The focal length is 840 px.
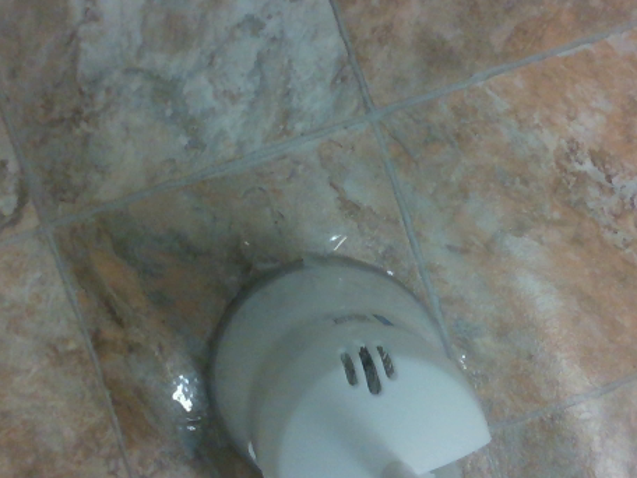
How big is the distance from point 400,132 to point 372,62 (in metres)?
0.044

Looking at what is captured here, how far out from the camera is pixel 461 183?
50.7 cm

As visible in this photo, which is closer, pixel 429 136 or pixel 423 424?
pixel 423 424

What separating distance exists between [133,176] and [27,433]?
15.9 cm

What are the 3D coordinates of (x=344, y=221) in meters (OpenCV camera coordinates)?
(0.015, -0.010, 0.502)

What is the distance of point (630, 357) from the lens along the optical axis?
523 millimetres

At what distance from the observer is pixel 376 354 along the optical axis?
342 mm

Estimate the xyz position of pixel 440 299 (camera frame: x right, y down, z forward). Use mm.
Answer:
(73, 36, 510)

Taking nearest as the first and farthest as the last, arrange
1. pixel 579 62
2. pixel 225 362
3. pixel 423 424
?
pixel 423 424, pixel 225 362, pixel 579 62

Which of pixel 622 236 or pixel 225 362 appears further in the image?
pixel 622 236

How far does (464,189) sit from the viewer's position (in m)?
0.507

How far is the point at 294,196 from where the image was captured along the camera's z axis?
498mm

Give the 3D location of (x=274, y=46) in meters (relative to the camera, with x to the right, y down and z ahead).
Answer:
(-0.026, -0.112, 0.491)

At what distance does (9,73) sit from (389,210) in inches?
9.12

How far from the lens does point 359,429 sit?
0.319m

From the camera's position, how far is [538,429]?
519 mm

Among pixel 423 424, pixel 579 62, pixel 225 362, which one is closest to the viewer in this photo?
pixel 423 424

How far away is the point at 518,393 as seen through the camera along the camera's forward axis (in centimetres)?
51.7

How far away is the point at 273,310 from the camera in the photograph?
452mm

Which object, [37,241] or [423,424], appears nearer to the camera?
[423,424]

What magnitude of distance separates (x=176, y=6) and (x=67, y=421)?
24.7 centimetres

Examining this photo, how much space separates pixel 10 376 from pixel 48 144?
0.440 feet

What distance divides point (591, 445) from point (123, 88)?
34.9cm
